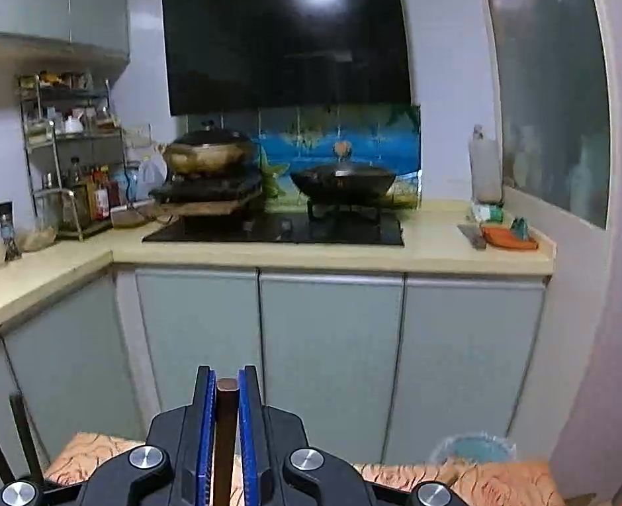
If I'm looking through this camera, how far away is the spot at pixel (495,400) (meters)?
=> Estimated at 1.015 m.
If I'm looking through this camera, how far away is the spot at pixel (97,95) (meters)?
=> Estimated at 1.344 m.
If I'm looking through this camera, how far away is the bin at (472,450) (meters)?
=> Estimated at 1.005 m.
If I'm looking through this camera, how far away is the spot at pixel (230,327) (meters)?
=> Estimated at 1.072 m.
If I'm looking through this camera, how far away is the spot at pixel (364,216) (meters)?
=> Estimated at 1.241 m.
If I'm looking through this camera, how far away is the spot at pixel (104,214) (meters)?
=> Estimated at 1.316 m.
